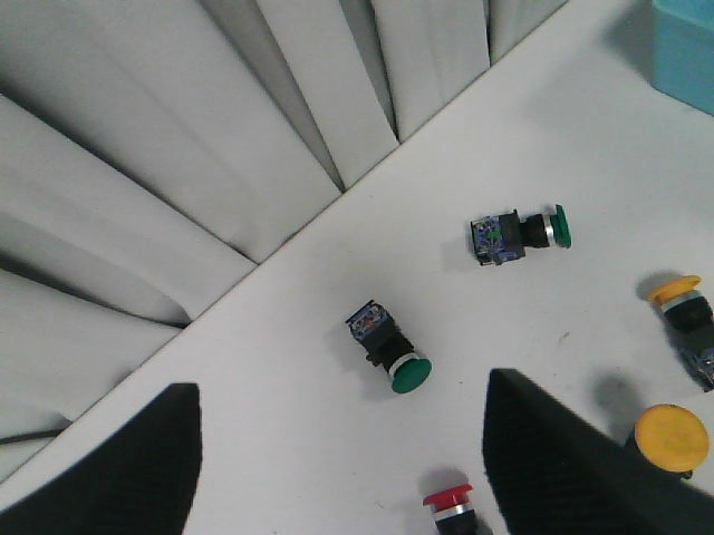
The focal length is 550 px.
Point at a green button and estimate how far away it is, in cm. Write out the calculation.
Position in the image: (415, 370)
Edges: (392, 388), (429, 361)
Span in the image = sqrt((429 - 392)^2 + (388 - 361)^2) = 46 px
Real span ≈ 3.8 cm
Distance from the camera = focal length * real span / span in the image = 550 * 3.8 / 46 = 45.4 cm
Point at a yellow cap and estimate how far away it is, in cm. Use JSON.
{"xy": [671, 435], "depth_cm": 32.5}
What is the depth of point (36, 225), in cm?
33.8
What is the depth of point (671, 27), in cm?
43.2
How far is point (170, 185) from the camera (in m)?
0.420
